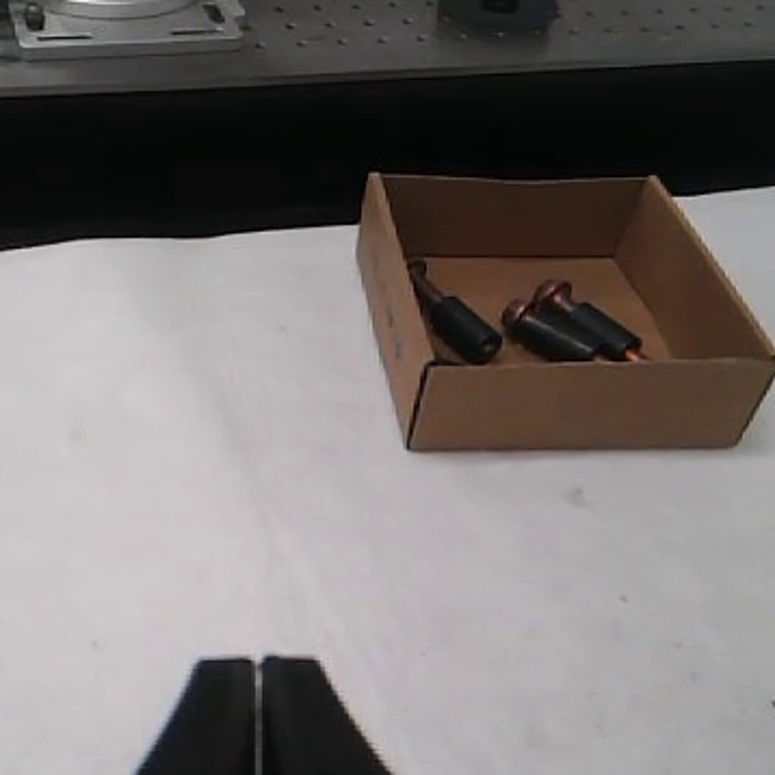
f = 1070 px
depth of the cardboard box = 0.443 m
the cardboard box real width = 0.163 m
